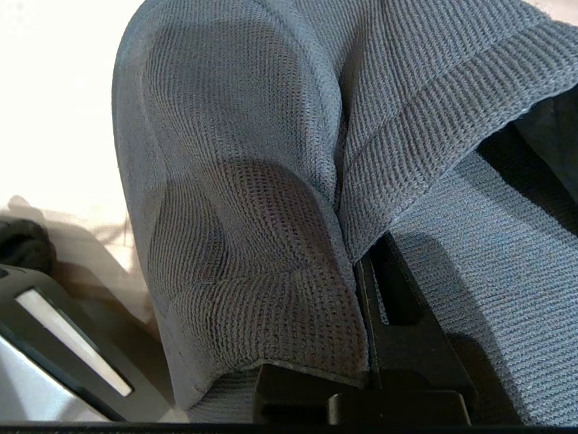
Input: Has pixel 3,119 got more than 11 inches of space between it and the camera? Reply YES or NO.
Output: YES
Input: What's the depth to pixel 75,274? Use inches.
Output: The camera is 20.0 inches from pixel 75,274.
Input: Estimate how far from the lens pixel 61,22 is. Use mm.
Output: Somewhere near 445 millimeters.
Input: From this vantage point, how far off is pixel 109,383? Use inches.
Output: Close to 12.2 inches.
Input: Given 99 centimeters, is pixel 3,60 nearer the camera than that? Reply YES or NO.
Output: YES
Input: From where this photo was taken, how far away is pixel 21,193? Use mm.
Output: The depth is 487 millimeters.
